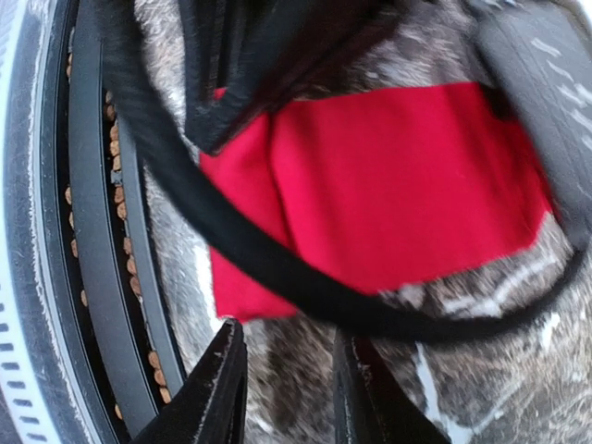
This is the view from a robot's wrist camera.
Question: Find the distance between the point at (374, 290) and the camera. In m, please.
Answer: 0.110 m

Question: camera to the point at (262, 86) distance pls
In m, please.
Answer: 0.081 m

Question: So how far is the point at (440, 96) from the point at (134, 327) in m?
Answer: 0.166 m

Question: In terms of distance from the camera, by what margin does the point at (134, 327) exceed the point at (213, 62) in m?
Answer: 0.027 m

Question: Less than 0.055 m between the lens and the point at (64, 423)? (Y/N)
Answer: N

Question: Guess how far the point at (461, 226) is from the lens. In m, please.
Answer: 0.114 m

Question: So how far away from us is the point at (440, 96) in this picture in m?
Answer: 0.120 m

